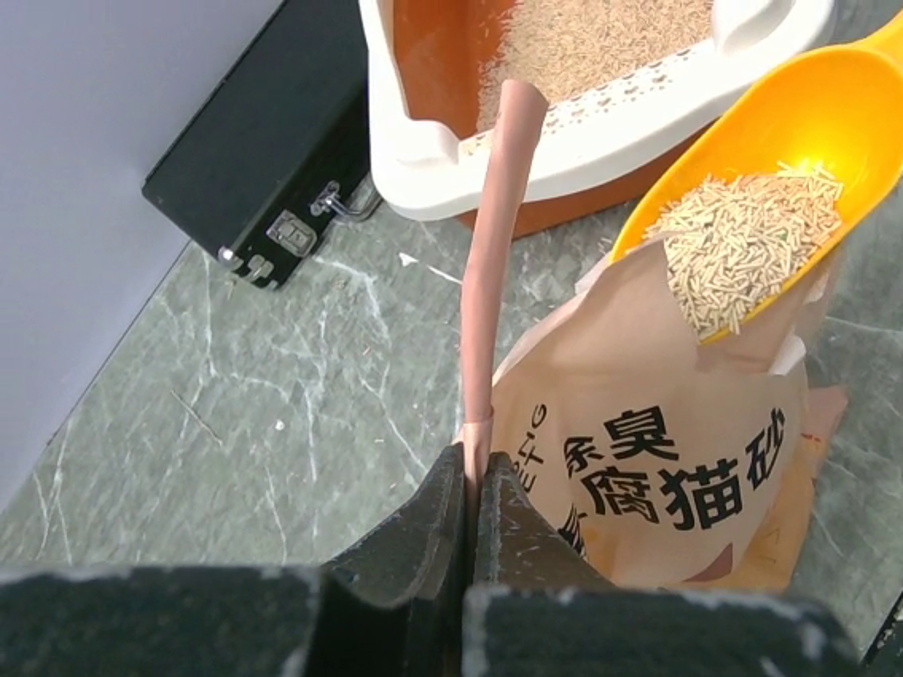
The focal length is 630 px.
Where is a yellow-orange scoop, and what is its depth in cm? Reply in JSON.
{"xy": [840, 107], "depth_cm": 21.4}
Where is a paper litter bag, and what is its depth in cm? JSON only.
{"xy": [660, 453], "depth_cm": 18.9}
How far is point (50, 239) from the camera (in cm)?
60.3
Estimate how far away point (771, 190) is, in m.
0.224
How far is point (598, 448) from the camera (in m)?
0.181
